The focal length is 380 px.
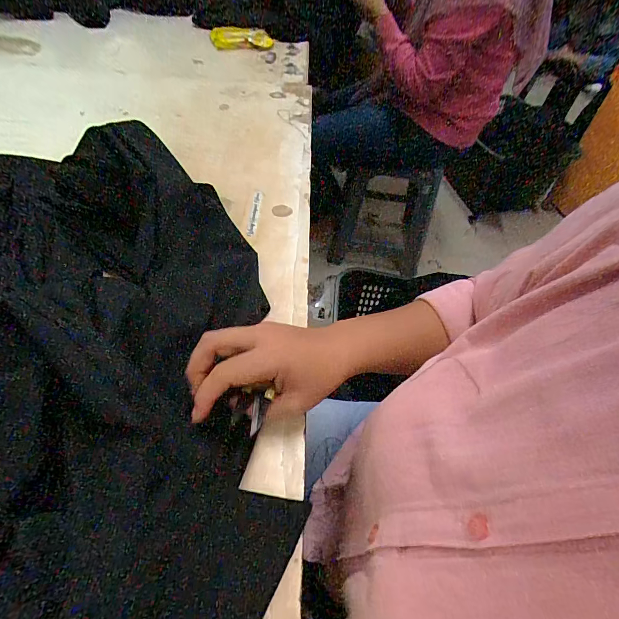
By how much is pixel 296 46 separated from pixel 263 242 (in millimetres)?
509

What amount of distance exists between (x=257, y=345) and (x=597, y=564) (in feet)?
0.704

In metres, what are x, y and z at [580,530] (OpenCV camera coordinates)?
(0.107, 0.088, 0.149)

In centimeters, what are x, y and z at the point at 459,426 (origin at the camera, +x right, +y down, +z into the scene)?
(8.9, 6.9, 22.3)

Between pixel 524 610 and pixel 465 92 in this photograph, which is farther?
pixel 465 92

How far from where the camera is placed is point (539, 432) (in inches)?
7.33

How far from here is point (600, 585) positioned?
0.140 m

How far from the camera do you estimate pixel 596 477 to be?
0.513 feet

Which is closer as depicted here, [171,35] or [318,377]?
[318,377]

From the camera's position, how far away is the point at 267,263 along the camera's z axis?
1.369 ft

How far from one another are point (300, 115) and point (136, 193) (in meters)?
0.350

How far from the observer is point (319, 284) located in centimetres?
130.7

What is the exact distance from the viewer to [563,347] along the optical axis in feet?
0.648

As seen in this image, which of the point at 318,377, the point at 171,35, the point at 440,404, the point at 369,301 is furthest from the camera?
the point at 369,301

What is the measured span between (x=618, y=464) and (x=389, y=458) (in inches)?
5.07

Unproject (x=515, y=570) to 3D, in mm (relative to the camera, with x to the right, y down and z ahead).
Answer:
(90, 114, 165)

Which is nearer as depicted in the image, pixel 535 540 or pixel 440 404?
pixel 535 540

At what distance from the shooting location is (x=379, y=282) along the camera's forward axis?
1007 millimetres

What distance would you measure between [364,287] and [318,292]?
0.283 metres

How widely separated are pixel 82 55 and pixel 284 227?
0.757 metres

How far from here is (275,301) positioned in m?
0.390

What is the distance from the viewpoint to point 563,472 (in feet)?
0.548

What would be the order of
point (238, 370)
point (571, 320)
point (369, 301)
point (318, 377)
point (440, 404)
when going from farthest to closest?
point (369, 301) > point (318, 377) > point (238, 370) > point (440, 404) > point (571, 320)
